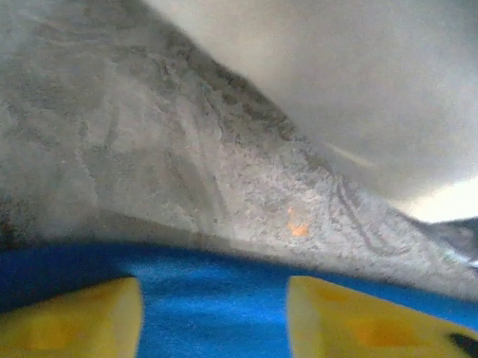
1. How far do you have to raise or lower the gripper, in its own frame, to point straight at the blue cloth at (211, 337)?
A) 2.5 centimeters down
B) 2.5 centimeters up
A)
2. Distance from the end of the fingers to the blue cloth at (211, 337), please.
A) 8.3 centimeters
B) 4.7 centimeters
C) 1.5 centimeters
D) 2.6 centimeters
D)
